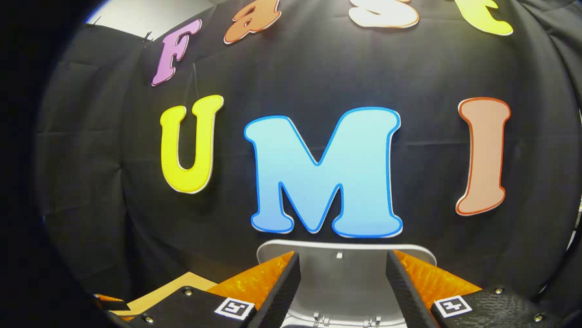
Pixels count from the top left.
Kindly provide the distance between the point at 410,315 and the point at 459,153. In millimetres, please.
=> approximately 378 mm
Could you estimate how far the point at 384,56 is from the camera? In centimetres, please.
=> approximately 35.1 cm
